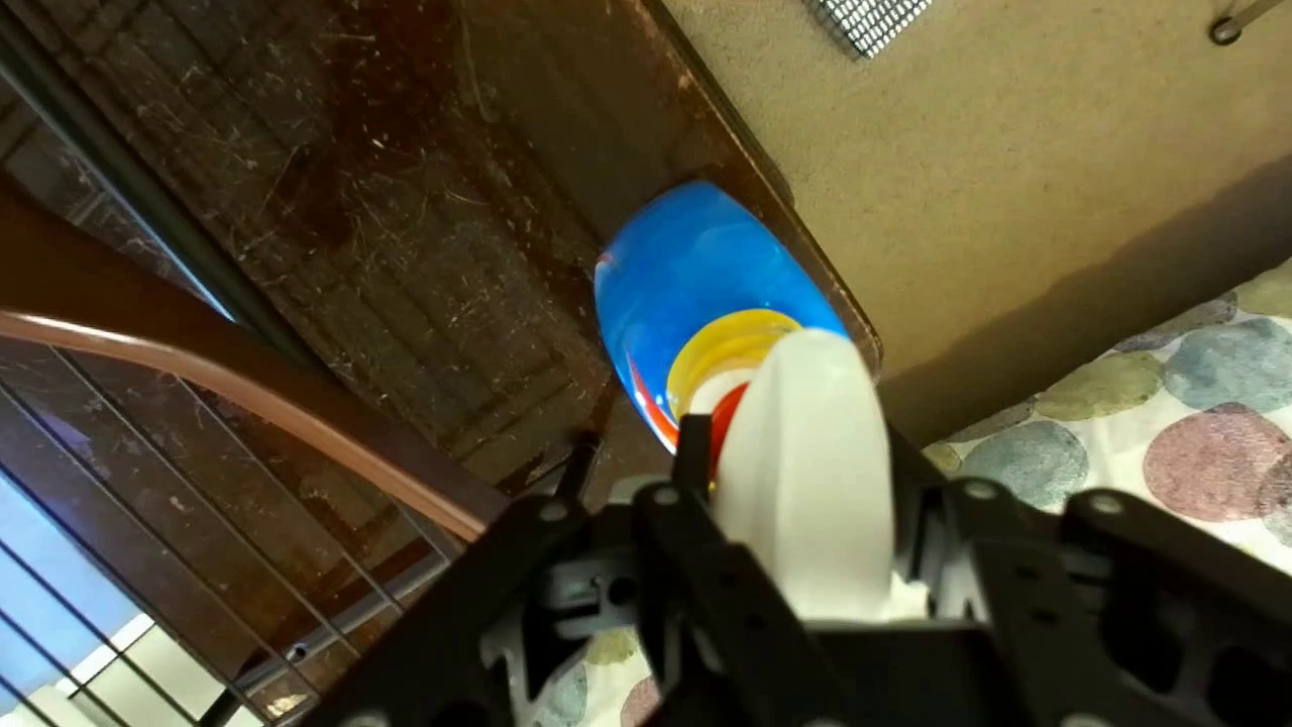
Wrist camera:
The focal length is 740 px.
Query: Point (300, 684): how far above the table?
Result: approximately 0.017 m
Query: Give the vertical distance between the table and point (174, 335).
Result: approximately 0.204 m
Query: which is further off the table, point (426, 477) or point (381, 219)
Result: point (426, 477)
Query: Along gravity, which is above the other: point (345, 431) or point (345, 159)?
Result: point (345, 431)
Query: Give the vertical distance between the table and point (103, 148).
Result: approximately 0.152 m
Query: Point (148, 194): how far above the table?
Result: approximately 0.152 m
